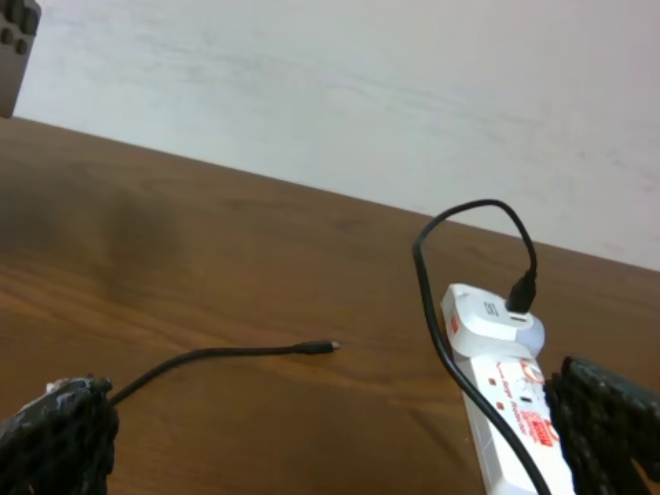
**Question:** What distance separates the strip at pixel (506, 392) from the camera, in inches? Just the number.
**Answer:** 12.4

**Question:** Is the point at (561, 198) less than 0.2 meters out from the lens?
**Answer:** nope

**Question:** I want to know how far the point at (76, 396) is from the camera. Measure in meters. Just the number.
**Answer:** 0.084

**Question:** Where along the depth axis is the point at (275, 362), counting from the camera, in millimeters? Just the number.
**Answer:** 323

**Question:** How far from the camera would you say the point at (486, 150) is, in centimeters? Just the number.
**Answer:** 58.4

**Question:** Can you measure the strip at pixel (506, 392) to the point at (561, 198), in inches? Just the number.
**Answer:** 15.1

